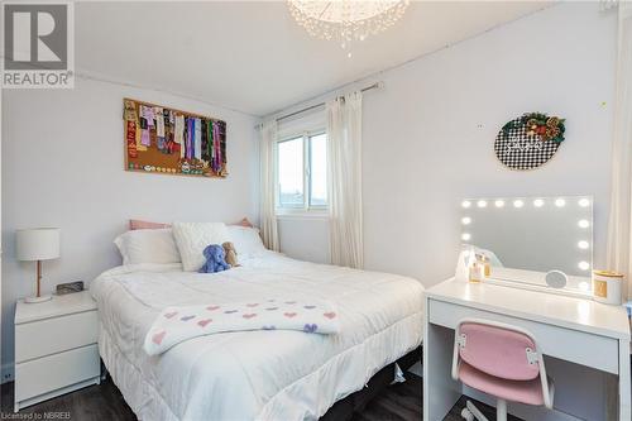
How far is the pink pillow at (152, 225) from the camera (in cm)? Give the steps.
Opposite edges: (128, 224), (170, 224)
True span ≈ 38.0 cm
Span in the image = 170 − 128 = 42 px
Focal length ≈ 290 px
Distance = focal length × true span ÷ span in the image = 290 × 38.0 ÷ 42 = 262.4 cm
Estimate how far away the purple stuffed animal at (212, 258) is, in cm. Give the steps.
Opposite edges: (200, 267), (230, 267)
True span ≈ 24.5 cm
Span in the image = 230 − 200 = 30 px
Distance = focal length × true span ÷ span in the image = 290 × 24.5 ÷ 30 = 236.8 cm
